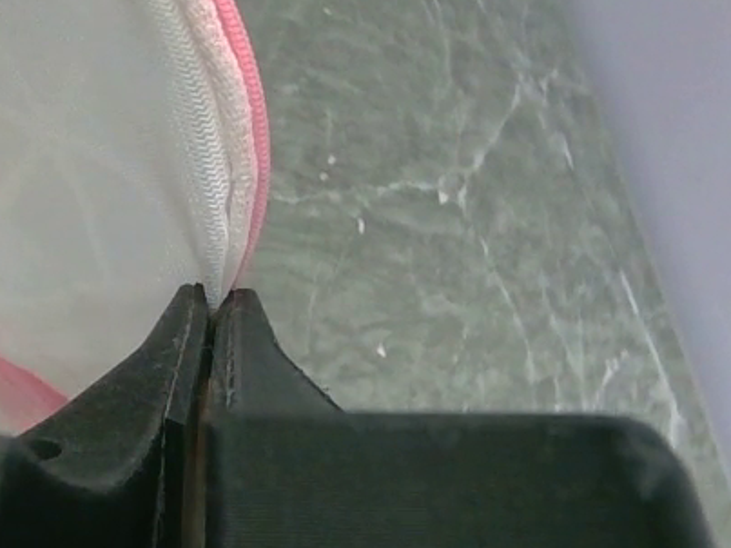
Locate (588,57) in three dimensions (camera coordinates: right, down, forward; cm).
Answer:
(20.0, -19.8, 73.7)

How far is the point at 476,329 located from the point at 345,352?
3.64 inches

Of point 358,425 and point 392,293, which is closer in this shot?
point 358,425

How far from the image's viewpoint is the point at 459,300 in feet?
1.388

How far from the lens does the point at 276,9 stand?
0.439 metres

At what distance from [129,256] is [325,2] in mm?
353

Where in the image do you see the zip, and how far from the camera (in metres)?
[256, 109], 0.119 metres

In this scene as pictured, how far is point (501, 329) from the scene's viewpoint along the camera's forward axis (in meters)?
0.435

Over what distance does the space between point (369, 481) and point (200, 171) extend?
0.098 m

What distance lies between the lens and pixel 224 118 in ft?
0.385

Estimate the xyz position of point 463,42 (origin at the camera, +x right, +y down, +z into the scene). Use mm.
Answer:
(68, -164, 560)

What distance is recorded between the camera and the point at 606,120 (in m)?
0.702

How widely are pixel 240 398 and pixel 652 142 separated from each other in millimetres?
636

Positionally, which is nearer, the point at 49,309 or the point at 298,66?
the point at 49,309

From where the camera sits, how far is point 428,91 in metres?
0.499

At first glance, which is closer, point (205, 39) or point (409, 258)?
point (205, 39)

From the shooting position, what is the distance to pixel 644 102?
0.680 meters

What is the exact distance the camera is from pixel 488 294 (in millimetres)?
441
